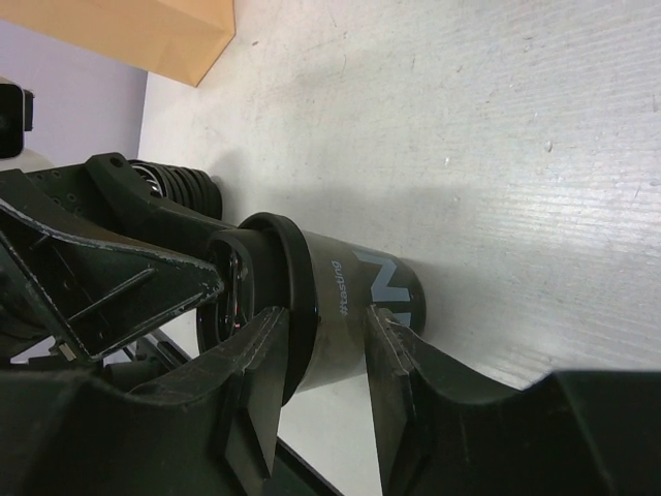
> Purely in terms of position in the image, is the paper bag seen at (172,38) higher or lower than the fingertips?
higher
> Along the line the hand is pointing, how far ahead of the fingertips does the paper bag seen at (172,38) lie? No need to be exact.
15 in
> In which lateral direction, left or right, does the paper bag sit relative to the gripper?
left
